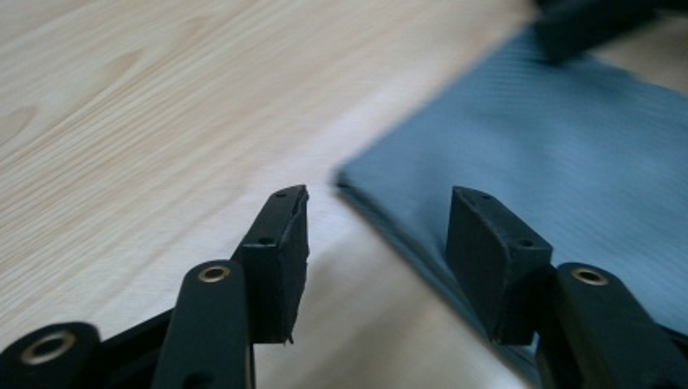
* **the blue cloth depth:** 13 cm
